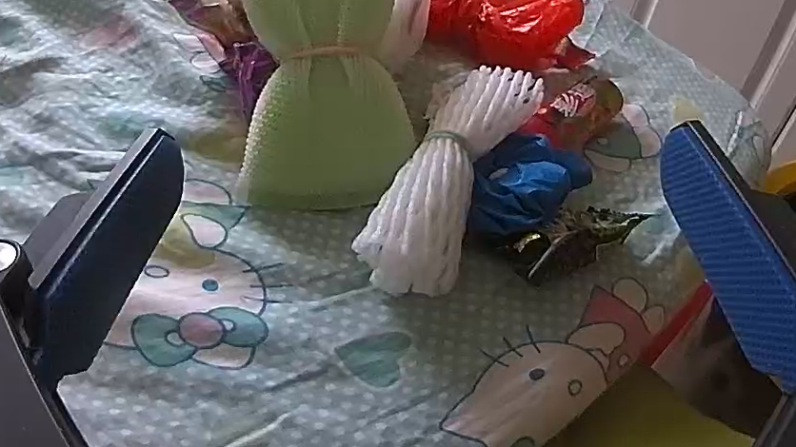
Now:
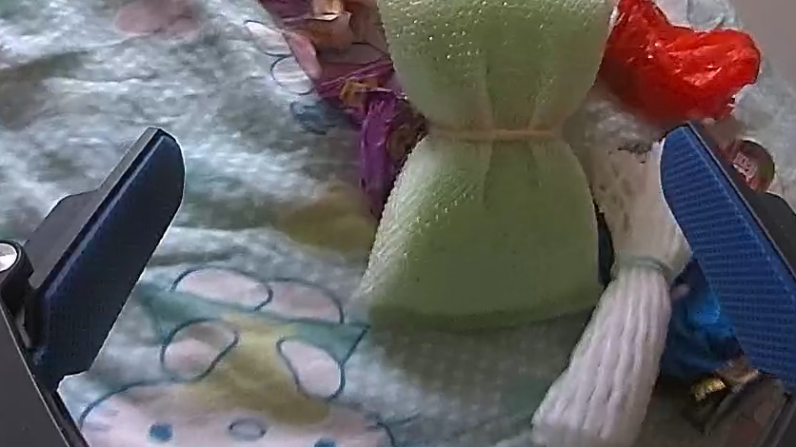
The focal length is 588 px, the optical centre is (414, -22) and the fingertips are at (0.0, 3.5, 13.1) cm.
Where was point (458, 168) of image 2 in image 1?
[290, 78]
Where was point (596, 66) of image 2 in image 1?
[395, 6]
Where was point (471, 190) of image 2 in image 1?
[299, 91]
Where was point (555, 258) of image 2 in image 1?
[380, 147]
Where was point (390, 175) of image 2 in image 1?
[255, 98]
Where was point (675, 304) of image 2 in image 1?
[481, 172]
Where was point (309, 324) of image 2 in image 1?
[207, 206]
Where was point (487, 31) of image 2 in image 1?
out of view
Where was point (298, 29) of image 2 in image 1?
[208, 31]
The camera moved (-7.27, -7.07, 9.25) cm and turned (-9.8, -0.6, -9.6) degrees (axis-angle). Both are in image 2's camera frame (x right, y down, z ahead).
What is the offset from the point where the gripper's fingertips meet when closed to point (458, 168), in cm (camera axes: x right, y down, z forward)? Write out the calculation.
Same point in image 1: (290, 78)
Lens distortion: small
Corrected for the turn = (290, 78) rotated by (9.8, 0.6, 9.6) degrees = (291, -44)
Disparity in y = -44 - 168 = -212 px
Pixels from centre = -44 - (-22) = -22 px
Depth = (focal length * move down - pixels from centre * move ahead) / disparity = (588 * (-7.07) - (-22) * 9.25) / (-212) = (-4157.16 - (-203.5)) / (-212) = -3953.66 / (-212) = 18.6 cm
Right of the camera: about 1.4 cm
Down from the camera: about 6.3 cm
From the fingertips = (right, down, depth) - fingertips = (1.4, 6.3, 18.6) - (0.0, 3.5, 13.1) = (1.4, 2.8, 5.5) cm
Is that point where the fingertips would close? no
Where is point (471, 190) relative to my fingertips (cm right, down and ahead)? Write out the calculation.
Same point in image 1: (299, 91)
Lens distortion: small
Corrected for the turn = (299, 91) rotated by (9.8, 0.6, 9.6) degrees = (298, -30)
Disparity in y = -30 - 190 = -220 px
Pixels from centre = -30 - (-22) = -8 px
Depth = (focal length * move down - pixels from centre * move ahead) / disparity = (588 * (-7.07) - (-8) * 9.25) / (-220) = (-4157.16 - (-74)) / (-220) = -4083.16 / (-220) = 18.6 cm
Right of the camera: about 1.9 cm
Down from the camera: about 7.1 cm
From the fingertips = (right, down, depth) - fingertips = (1.9, 7.1, 18.6) - (0.0, 3.5, 13.1) = (1.9, 3.6, 5.5) cm
Is that point where the fingertips would close? no
